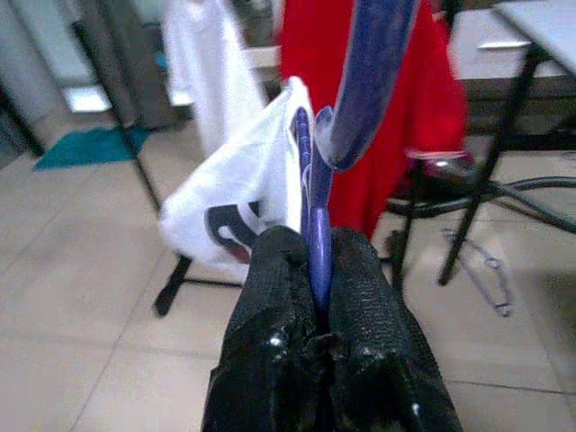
**Question:** Can you see whether the spot at (x=207, y=47) or the spot at (x=259, y=242) is farther from the camera? Use a full sentence.
**Answer:** As for the spot at (x=207, y=47) and the spot at (x=259, y=242), the farther away is the spot at (x=207, y=47).

**Question:** Can you see whether the spot at (x=144, y=318) or the spot at (x=108, y=407) is farther from the camera? Use a full sentence.
**Answer:** As for the spot at (x=144, y=318) and the spot at (x=108, y=407), the farther away is the spot at (x=144, y=318).

**Question:** Can you see whether the spot at (x=94, y=62) or the spot at (x=341, y=324) is farther from the camera? Use a full sentence.
**Answer:** As for the spot at (x=94, y=62) and the spot at (x=341, y=324), the farther away is the spot at (x=94, y=62).

**Question:** Roughly how far is the spot at (x=108, y=407) from the spot at (x=207, y=47) in the actual scene? (Unit: mm) Use a full sentence.
**Answer:** Going straight from the spot at (x=108, y=407) to the spot at (x=207, y=47) covers 828 mm.

**Question:** Give me the range from the camera to the spot at (x=41, y=414). (Unit: mm) Use a full sentence.
**Answer:** Measured from the camera, the spot at (x=41, y=414) is 856 mm away.

